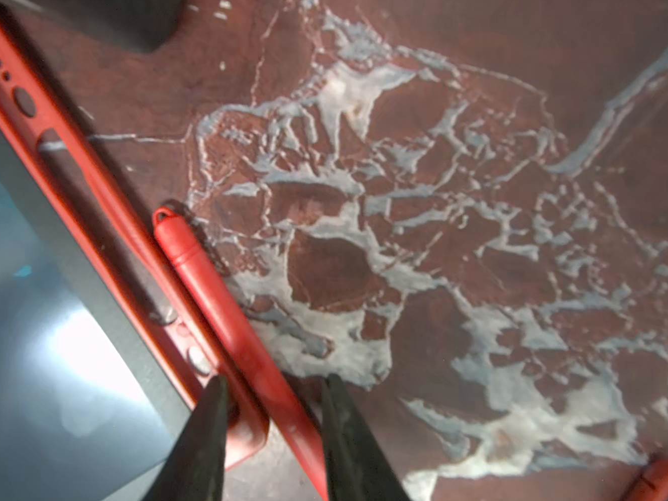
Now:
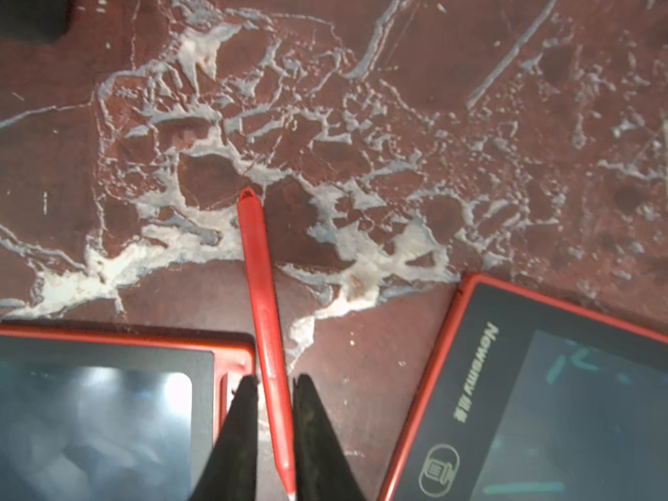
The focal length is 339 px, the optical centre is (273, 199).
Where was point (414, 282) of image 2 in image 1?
[582, 455]
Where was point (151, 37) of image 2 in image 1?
[286, 66]
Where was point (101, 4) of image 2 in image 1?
[223, 7]
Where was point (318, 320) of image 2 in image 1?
[442, 478]
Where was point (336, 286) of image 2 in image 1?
[476, 439]
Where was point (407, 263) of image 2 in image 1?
[579, 429]
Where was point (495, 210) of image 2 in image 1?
out of view
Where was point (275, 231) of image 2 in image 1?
[407, 355]
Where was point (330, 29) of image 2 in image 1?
[540, 102]
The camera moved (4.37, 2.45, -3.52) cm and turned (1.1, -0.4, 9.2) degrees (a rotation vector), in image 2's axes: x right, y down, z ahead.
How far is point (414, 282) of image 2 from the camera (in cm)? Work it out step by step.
Same point in image 1: (582, 455)
Lens distortion: small, but non-square pixels can throw off triangulation
Depth ≈ 12.8 cm
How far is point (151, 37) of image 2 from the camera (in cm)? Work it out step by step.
Same point in image 1: (286, 66)
Lens distortion: small, but non-square pixels can throw off triangulation
Depth ≈ 12.5 cm
